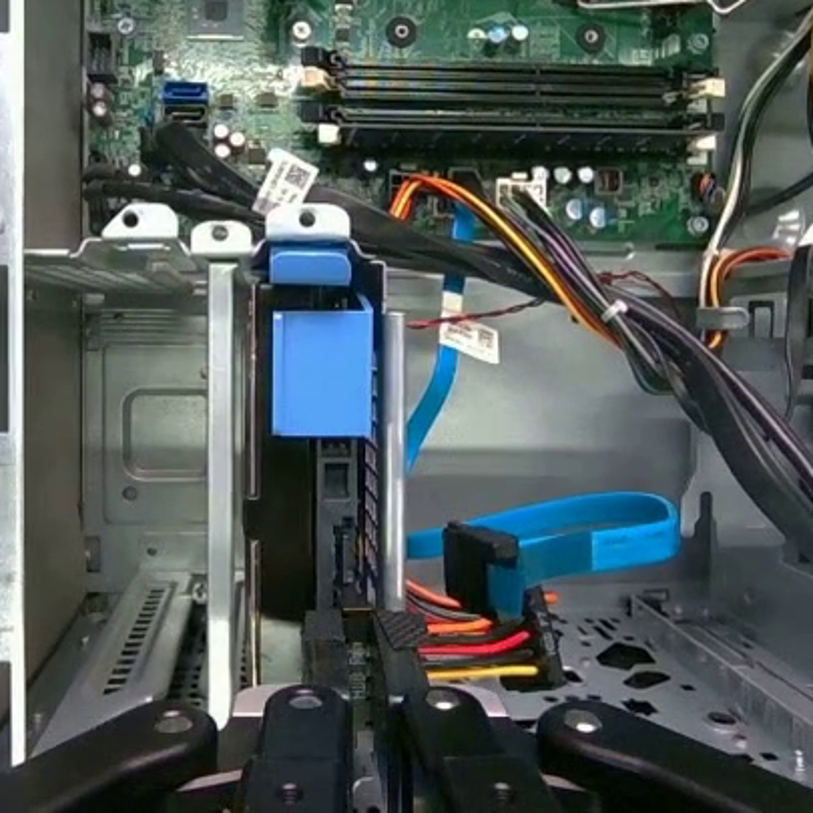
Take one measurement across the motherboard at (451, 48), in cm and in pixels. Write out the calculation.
Actual size ≈ 24.3 cm
Edge pixels: (87, 48), (711, 48)
Apparent size = 711 − 87 = 624 px
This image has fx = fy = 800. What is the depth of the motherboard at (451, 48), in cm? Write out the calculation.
Depth = focal length × actual size / apparent size = 800 × 24.3 / 624 = 31.2 cm
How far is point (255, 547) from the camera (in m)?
0.178
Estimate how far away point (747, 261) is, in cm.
28.6
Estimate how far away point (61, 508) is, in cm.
27.1
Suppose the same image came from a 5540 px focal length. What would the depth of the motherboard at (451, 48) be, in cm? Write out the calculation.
Depth = focal length × actual size / apparent size = 5540 × 24.3 / 624 = 215.7 cm
